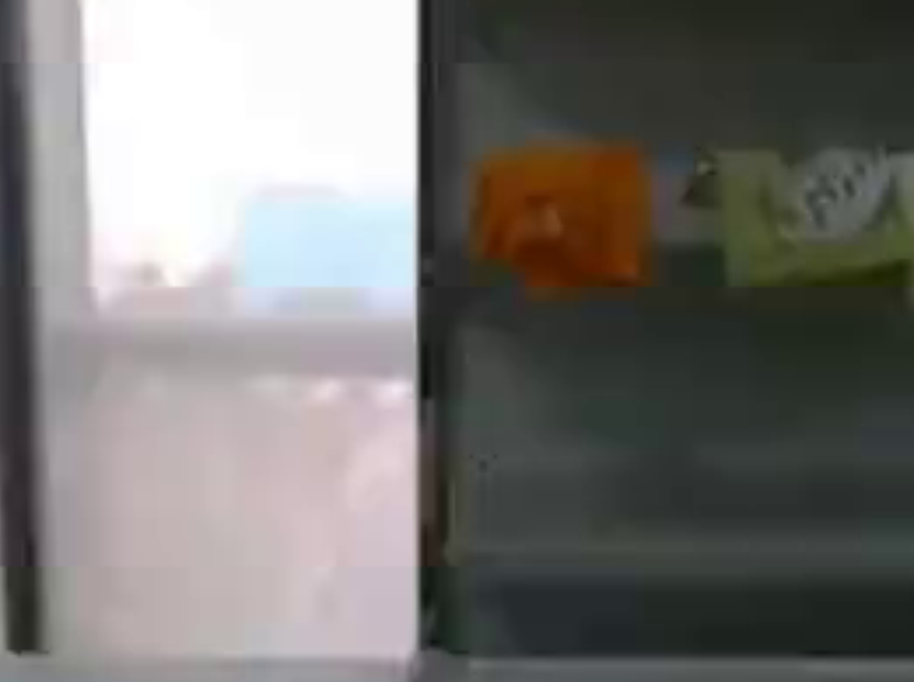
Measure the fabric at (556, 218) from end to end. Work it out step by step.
Physical size: about 17.9 cm
Endpoints: (478, 218), (649, 218)
Size in the image = 649 - 478 = 171 px
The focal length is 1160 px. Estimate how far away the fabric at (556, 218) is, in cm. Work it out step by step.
Depth = focal length * physical size / size in the image = 1160 * 17.9 / 171 = 121.4 cm
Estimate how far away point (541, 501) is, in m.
1.448
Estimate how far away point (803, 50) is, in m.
1.568
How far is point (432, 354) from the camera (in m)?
1.600
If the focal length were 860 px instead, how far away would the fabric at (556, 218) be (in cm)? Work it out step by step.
Depth = focal length * physical size / size in the image = 860 * 17.9 / 171 = 90.0 cm
